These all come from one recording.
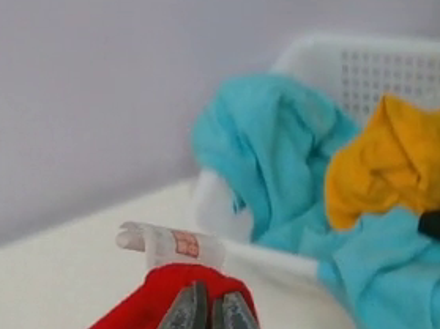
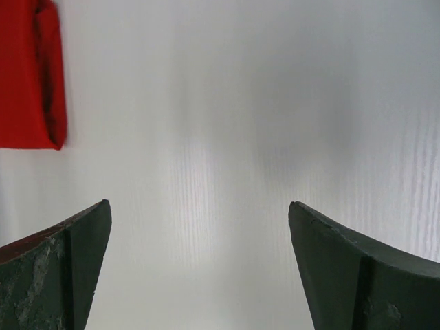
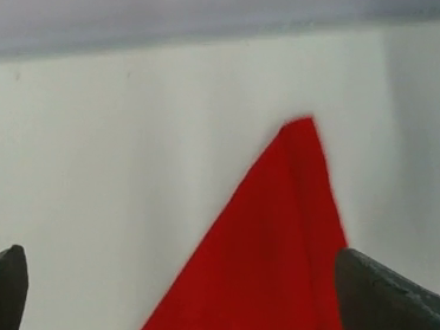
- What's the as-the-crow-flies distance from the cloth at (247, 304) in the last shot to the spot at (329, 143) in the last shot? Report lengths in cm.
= 9.4
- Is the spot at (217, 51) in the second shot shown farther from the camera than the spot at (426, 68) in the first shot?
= No.
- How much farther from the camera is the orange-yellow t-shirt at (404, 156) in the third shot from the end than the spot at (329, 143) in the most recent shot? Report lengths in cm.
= 25.7
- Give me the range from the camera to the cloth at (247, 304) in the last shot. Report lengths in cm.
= 25.1
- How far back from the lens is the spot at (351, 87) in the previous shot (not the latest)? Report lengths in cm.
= 22.7
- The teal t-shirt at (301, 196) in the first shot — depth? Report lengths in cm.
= 60.4
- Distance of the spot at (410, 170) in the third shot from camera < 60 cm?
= Yes.
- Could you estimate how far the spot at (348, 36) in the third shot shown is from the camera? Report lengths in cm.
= 29.0
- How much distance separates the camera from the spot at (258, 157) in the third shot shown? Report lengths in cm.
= 27.4
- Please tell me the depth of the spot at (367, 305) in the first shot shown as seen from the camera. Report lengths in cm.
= 44.9
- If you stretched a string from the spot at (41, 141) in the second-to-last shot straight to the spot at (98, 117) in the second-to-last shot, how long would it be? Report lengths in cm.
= 9.8
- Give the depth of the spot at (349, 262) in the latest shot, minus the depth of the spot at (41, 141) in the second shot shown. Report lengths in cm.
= -23.6
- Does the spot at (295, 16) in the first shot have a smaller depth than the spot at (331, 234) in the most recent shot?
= No.
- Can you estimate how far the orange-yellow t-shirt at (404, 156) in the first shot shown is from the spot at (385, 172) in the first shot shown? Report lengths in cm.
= 1.9
